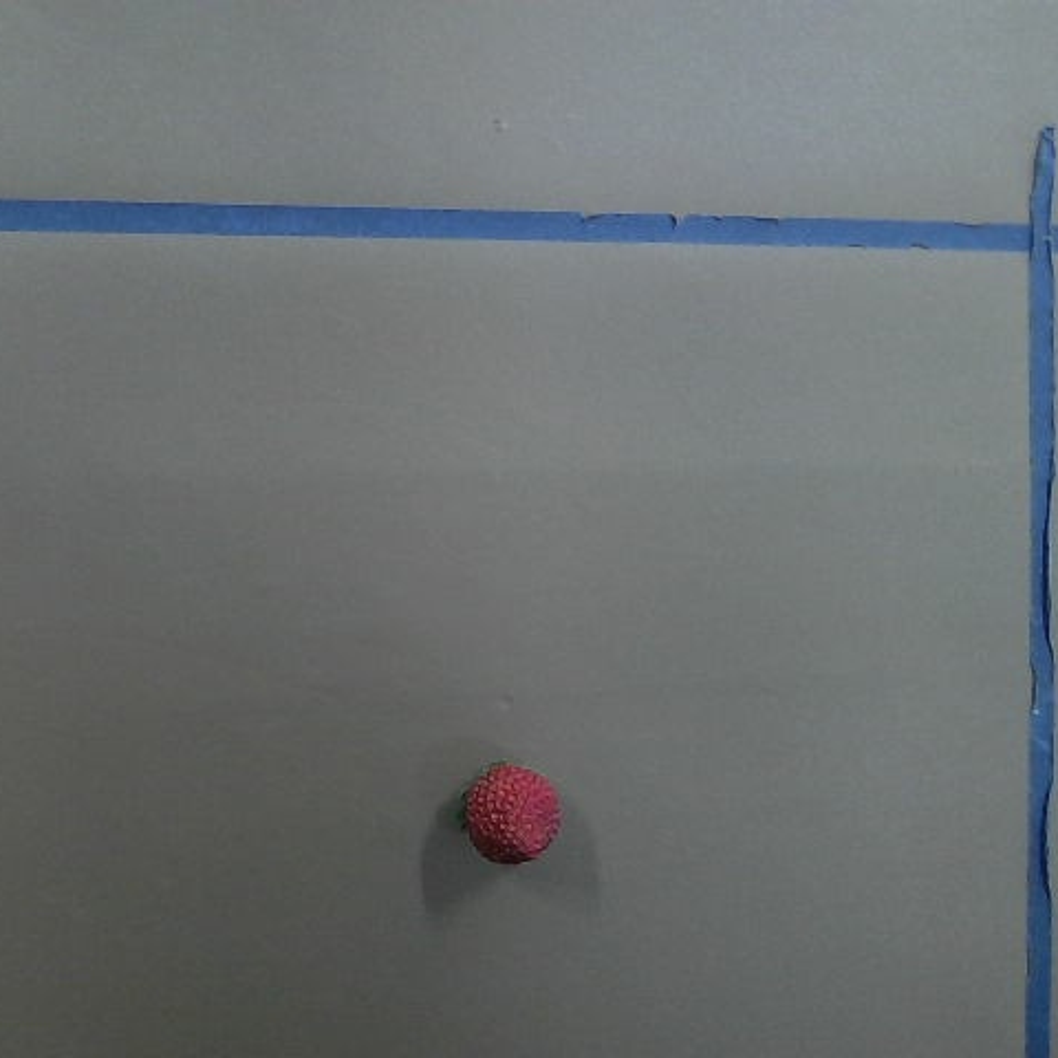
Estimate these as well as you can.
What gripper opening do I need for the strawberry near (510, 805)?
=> roughly 31 millimetres
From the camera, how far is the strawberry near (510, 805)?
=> roughly 316 millimetres
